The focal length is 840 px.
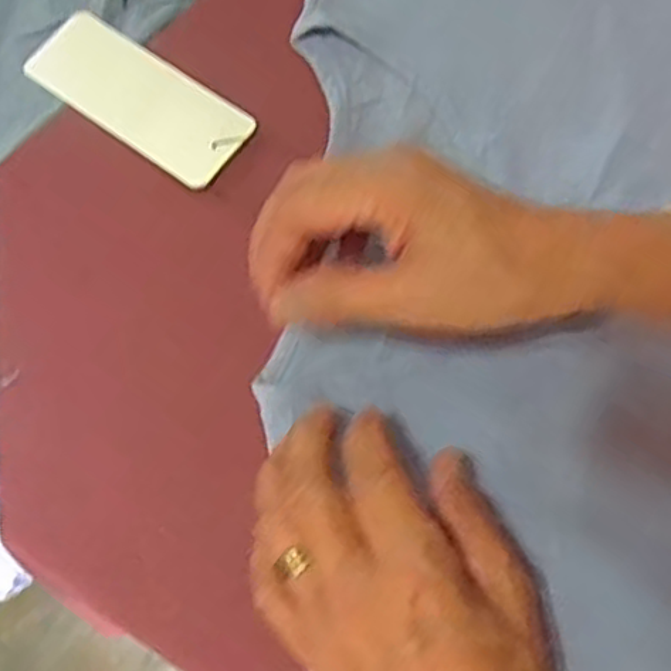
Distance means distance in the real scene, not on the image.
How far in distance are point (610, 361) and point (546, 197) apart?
8.2 centimetres

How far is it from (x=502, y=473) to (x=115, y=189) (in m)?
0.226

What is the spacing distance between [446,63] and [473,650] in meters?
0.276

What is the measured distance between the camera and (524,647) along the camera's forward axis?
0.929 ft

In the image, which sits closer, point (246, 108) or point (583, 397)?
point (583, 397)

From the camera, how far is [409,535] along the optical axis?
28.4cm

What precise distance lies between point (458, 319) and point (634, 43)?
19.5 cm

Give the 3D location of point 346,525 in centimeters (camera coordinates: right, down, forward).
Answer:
(0.4, 6.6, 29.4)

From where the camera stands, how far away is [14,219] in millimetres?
406

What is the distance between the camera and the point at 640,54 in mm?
404

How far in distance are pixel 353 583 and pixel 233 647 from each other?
0.098 m

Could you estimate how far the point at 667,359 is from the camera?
375 mm

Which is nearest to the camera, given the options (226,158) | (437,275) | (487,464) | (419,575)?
(419,575)

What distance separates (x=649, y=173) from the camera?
15.31 inches

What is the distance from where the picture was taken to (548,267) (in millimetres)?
300

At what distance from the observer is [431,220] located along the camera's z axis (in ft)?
1.010

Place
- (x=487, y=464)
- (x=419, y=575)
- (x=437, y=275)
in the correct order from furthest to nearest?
(x=487, y=464)
(x=437, y=275)
(x=419, y=575)

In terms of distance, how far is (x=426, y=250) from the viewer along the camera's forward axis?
30.8 cm

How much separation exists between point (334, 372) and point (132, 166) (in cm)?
14.5

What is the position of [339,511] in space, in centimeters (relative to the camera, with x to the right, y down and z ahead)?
(0.2, 6.2, 29.8)

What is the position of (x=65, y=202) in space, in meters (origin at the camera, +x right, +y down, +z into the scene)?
(-0.131, -0.065, 0.406)

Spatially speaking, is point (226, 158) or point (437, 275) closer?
point (437, 275)

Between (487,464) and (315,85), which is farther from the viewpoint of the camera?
(315,85)
